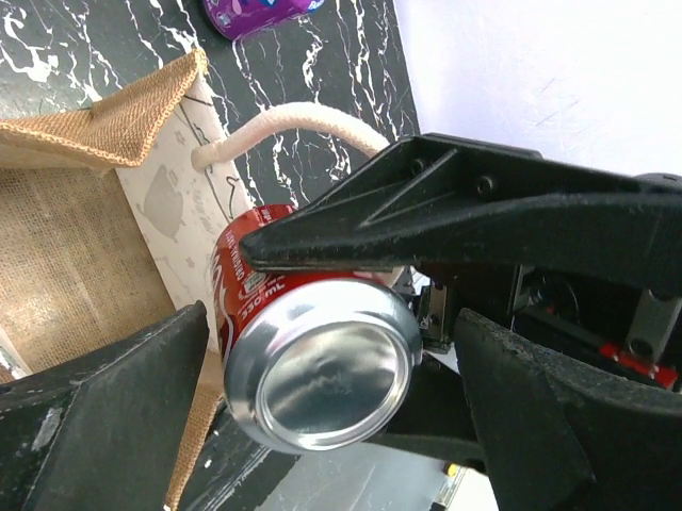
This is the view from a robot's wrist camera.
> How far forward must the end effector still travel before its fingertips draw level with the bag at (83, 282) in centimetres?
10.1 centimetres.
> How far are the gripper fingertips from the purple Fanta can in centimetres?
32.8 centimetres.
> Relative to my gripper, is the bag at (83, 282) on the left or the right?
Left.
